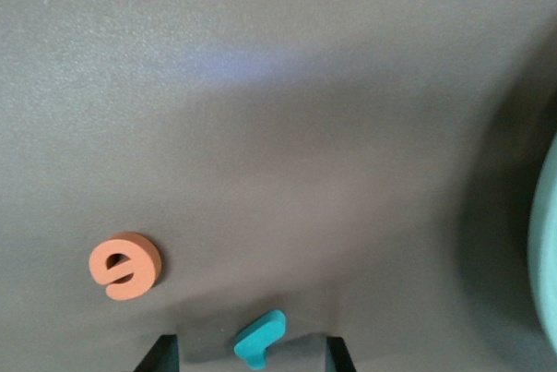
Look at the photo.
- In its own camera frame, must the tool tip rise or drop to point straight at the blue plate at (549, 242)? Tell me briefly.
- Looks like up.
- Sideways distance, fingertips to the blue plate at (549, 242), in cm? Tell me briefly.
- 9.6 cm right or so.
